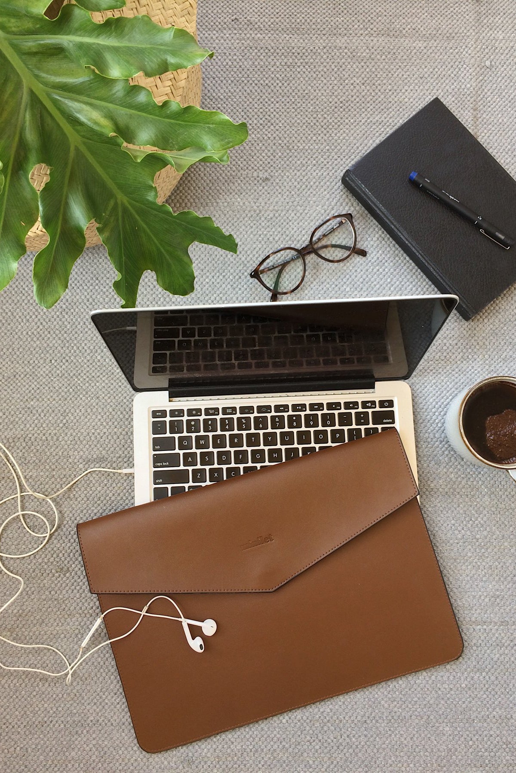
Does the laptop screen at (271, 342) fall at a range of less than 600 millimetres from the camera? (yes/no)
No.
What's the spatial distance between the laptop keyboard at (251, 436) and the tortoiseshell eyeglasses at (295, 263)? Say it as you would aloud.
Two hundred three millimetres.
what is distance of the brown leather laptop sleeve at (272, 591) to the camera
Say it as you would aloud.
Eight hundred fifty-eight millimetres.
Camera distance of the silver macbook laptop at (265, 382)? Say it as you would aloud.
Eight hundred eighty-six millimetres.
